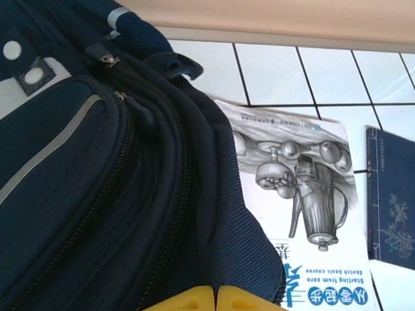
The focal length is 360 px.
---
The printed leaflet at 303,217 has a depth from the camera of 39 cm.
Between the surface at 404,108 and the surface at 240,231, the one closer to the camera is the surface at 240,231.
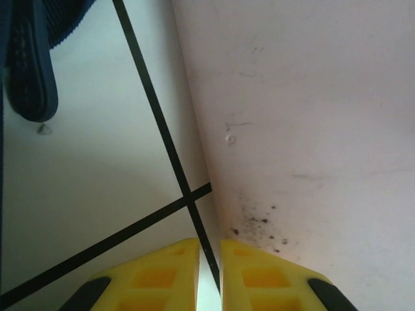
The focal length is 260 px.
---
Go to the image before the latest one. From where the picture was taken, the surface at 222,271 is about 11 cm away.
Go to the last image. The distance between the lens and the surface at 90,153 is 8 cm.
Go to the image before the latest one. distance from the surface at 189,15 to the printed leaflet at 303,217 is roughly 29 cm
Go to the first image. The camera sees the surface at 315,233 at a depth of 39 cm.
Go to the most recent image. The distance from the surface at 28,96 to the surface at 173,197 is 6 cm.
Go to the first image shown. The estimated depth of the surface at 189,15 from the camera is 47 cm.
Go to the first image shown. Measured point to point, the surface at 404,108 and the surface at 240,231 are 52 cm apart.
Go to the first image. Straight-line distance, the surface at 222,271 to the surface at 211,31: 42 cm.
